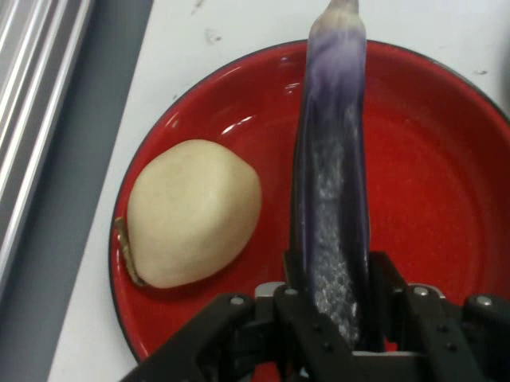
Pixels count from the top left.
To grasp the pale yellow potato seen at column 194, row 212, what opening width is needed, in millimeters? 73
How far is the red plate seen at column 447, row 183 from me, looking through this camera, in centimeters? 28.6
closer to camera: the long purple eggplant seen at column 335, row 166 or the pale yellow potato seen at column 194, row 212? long purple eggplant
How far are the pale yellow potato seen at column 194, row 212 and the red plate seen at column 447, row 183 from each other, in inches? 5.9
